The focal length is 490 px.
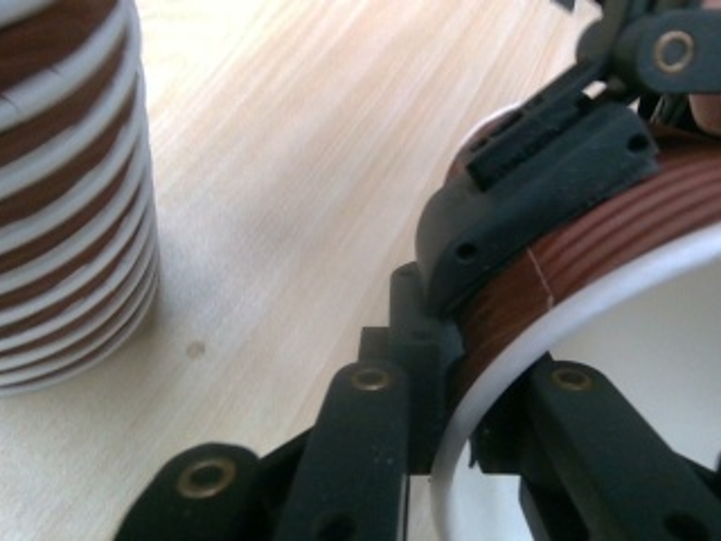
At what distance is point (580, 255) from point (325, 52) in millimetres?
222

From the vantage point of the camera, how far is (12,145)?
0.075 m

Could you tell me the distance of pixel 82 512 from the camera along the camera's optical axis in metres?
0.149

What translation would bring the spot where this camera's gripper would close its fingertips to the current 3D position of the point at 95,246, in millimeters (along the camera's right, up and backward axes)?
(-78, 13, -3)

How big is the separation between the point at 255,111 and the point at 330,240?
0.070 meters

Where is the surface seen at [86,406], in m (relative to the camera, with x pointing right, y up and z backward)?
(-0.086, -0.043, -0.161)

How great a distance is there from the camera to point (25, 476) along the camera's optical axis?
0.489 ft

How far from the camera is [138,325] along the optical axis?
175mm

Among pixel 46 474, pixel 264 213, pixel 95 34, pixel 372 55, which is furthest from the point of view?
pixel 372 55

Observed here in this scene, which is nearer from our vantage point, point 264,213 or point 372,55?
point 264,213

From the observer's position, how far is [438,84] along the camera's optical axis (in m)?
0.273

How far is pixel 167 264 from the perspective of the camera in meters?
0.186

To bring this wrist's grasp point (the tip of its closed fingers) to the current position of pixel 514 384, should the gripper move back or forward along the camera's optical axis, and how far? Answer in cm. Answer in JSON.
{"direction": "back", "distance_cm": 3.7}

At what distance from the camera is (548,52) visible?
321 mm

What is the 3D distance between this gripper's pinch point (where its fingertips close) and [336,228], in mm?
110

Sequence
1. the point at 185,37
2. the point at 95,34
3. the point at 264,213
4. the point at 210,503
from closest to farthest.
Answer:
the point at 210,503
the point at 95,34
the point at 264,213
the point at 185,37

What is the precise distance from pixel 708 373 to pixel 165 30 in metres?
0.249

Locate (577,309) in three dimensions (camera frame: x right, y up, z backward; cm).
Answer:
(3.0, -0.5, -6.6)

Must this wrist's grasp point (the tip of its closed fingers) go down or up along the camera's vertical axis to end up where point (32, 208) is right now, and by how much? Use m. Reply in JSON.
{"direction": "up", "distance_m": 0.018}

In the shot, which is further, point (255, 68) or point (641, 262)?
point (255, 68)

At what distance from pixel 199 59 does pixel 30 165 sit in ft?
0.559

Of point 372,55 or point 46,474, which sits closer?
point 46,474

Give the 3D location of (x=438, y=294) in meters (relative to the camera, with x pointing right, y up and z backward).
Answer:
(0.013, -0.004, -0.083)

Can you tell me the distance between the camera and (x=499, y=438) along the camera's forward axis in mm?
78

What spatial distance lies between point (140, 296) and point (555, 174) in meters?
0.131

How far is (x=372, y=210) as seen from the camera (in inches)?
8.87

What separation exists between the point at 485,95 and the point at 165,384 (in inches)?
8.97
